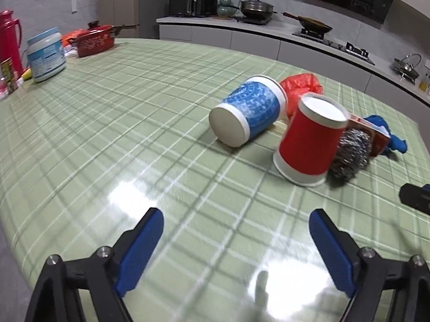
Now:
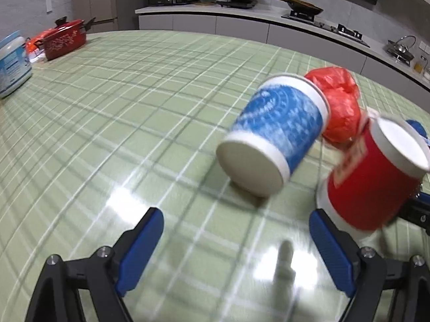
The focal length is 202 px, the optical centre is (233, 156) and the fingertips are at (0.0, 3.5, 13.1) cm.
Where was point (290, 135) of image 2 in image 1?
[251, 107]
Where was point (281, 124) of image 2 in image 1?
[245, 100]
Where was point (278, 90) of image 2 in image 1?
[250, 84]
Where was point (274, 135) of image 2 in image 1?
[240, 106]
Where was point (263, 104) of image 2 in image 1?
[238, 91]
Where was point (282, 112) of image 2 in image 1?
[248, 94]
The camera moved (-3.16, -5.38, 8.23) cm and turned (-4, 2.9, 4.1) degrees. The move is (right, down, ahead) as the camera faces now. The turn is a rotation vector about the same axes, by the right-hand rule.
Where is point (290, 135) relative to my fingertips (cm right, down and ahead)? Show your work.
Same point in image 1: (251, 107)
Lens distortion: small
Without the rotation = (251, 107) rotated by (4, -2.9, -4.1) degrees = (237, 91)
Parallax in x = 237 − 290 = -53 px
Pixels from centre = 237 − 233 = 4 px
Depth = (focal length × move right − pixels from centre × move ahead) / parallax = (202 × (-3.16) − 4 × 8.23) / (-53) = (-638.32 − 32.92) / (-53) = -671.24 / (-53) = 12.7 cm
Right of the camera = (x − centre x) × depth / focal length = (290 − 233) × 12.7 / 202 = 3.6 cm
Down from the camera = (y − centre y) × depth / focal length = (135 − 156) × 12.7 / 202 = -1.3 cm
From the fingertips = (right, down, depth) − fingertips = (3.6, -1.3, 12.7) − (0.0, 3.5, 13.1) = (3.6, -4.8, -0.4) cm
Between the fingers? no
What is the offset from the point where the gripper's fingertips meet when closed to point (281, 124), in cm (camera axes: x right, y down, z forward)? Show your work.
Same point in image 1: (245, 100)
Lens distortion: small
Without the rotation = (245, 100) rotated by (4, -2.9, -4.1) degrees = (230, 84)
Parallax in x = 230 − 281 = -51 px
Pixels from centre = 230 − 233 = -3 px
Depth = (focal length × move right − pixels from centre × move ahead) / parallax = (202 × (-3.16) − (-3) × 8.23) / (-51) = (-638.32 − (-24.69)) / (-51) = -613.63 / (-51) = 12.0 cm
Right of the camera = (x − centre x) × depth / focal length = (281 − 233) × 12.0 / 202 = 2.9 cm
Down from the camera = (y − centre y) × depth / focal length = (124 − 156) × 12.0 / 202 = -1.9 cm
From the fingertips = (right, down, depth) − fingertips = (2.9, -1.9, 12.0) − (0.0, 3.5, 13.1) = (2.9, -5.4, -1.1) cm
Between the fingers? no
